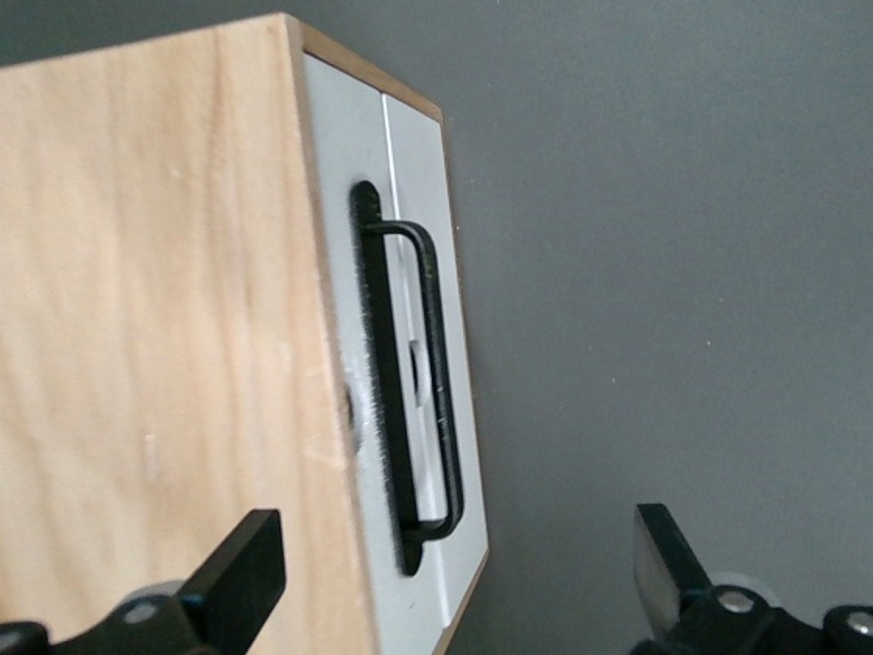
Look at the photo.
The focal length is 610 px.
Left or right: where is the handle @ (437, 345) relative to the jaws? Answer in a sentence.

To grasp the handle @ (437, 345), the jaws have to slide left.

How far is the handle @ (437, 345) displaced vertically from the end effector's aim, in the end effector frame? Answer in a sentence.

Seen from the wrist camera, the handle @ (437, 345) sits off the gripper axis vertically, at 3.6cm up.

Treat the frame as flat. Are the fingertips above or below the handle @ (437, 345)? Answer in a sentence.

The fingertips appear below the handle @ (437, 345) in the frame.

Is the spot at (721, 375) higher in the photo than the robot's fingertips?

Yes.

